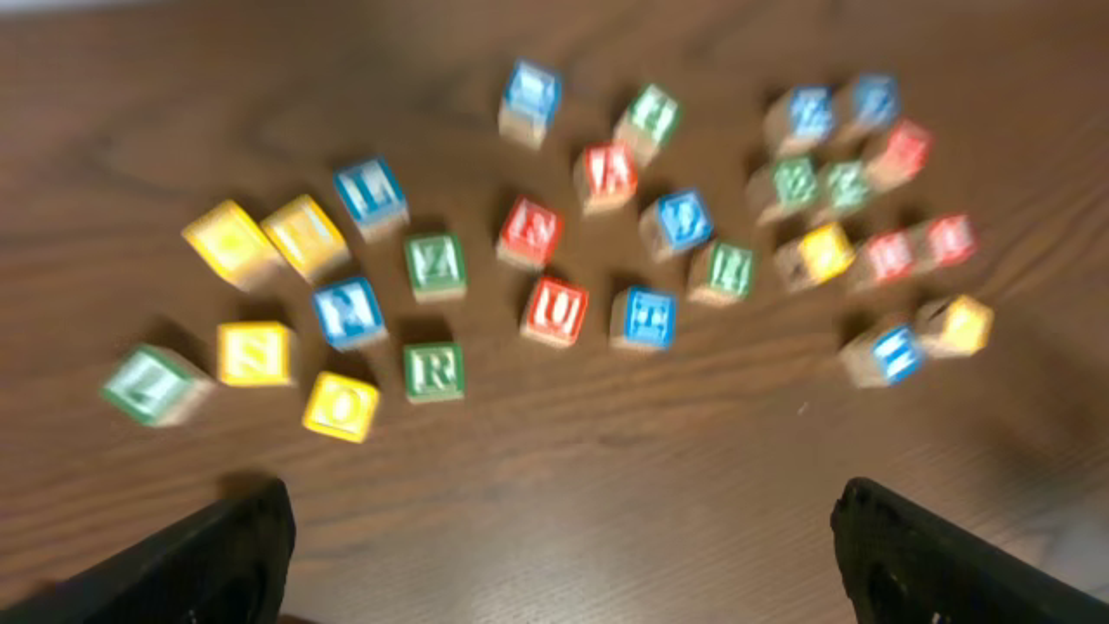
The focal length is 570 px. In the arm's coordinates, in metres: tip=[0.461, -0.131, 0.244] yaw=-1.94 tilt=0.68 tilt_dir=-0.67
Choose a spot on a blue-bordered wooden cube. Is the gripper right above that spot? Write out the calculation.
Blue-bordered wooden cube: pixel (349, 311)
Going straight down, the gripper lands at: (456, 446)
Gap right in the image ≈ -0.062 m
Gap up in the image ≈ 0.071 m
Image right, in the arm's axes = (cos(yaw), sin(yaw)) = (cos(-1.94), sin(-1.94)) = (-0.361, -0.933)
Image up, in the arm's axes = (-sin(yaw), cos(yaw)) = (0.933, -0.361)
Move = gap right * image right + gap up * image up = -0.062 * (-0.361, -0.933) + 0.071 * (0.933, -0.361) = (0.089, 0.032) m
New position = tip + move = (0.461, -0.131) + (0.089, 0.032) = (0.550, -0.099) m
Length of the move = sqrt(0.089^2 + 0.032^2) = 0.095 m
Lined up (within 0.02 m)? 0.095 >= 0.02, so no
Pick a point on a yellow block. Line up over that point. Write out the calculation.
Yellow block: pixel (302, 233)
Going straight down, the gripper lands at: (456, 446)
Gap right in the image ≈ -0.090 m
Gap up in the image ≈ 0.112 m
Image right, in the arm's axes = (cos(yaw), sin(yaw)) = (cos(-1.94), sin(-1.94)) = (-0.361, -0.933)
Image up, in the arm's axes = (-sin(yaw), cos(yaw)) = (0.933, -0.361)
Move = gap right * image right + gap up * image up = -0.090 * (-0.361, -0.933) + 0.112 * (0.933, -0.361) = (0.137, 0.044) m
New position = tip + move = (0.461, -0.131) + (0.137, 0.044) = (0.598, -0.087) m
Length of the move = sqrt(0.137^2 + 0.044^2) = 0.144 m
Lined up before the move (within 0.02 m)? 0.144 >= 0.02, so no
